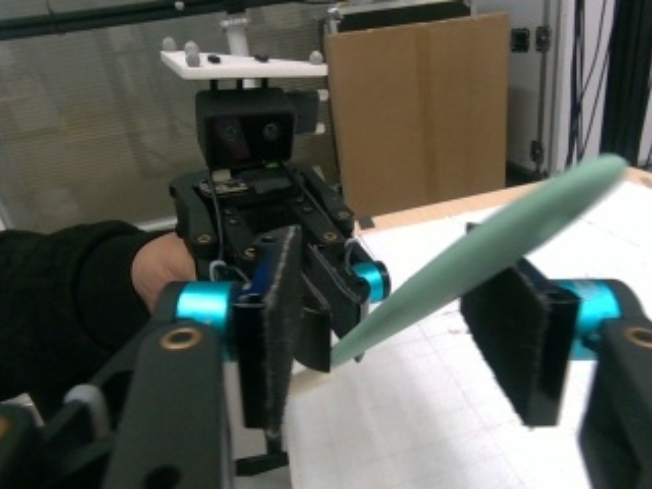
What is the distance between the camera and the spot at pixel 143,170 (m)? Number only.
2.37

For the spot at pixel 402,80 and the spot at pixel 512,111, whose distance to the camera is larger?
spot at pixel 512,111

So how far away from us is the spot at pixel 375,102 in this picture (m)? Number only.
1.76

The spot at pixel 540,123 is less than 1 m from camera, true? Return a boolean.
false

